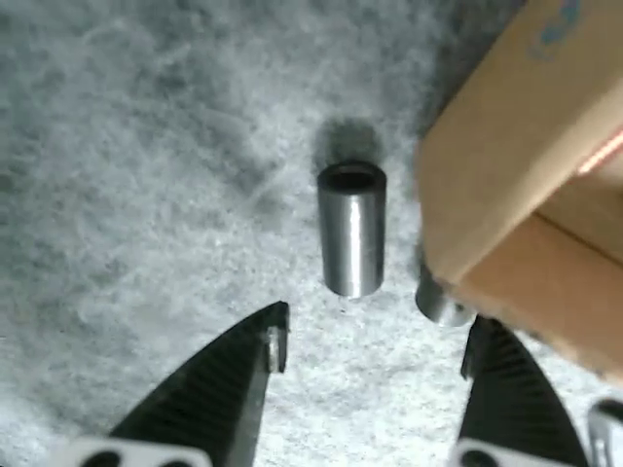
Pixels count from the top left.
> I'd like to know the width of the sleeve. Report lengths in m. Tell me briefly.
Close to 0.018 m.
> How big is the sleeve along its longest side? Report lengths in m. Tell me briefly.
Somewhere around 0.040 m.
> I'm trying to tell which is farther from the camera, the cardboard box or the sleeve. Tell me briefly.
It's the sleeve.
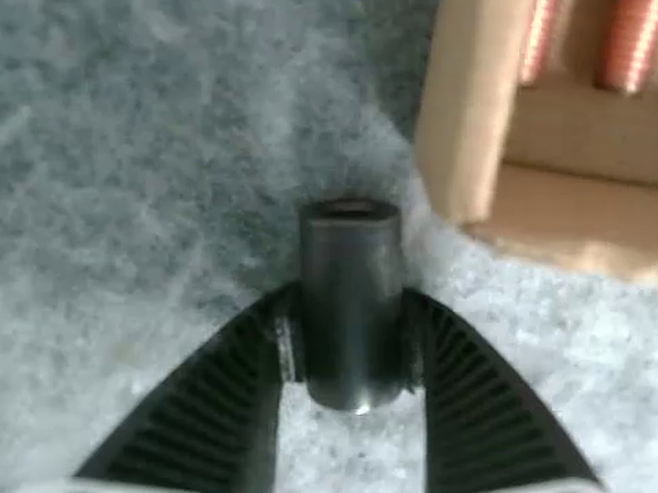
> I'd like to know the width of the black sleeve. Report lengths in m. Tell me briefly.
Close to 0.019 m.
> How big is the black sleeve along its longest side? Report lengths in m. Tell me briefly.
Somewhere around 0.035 m.
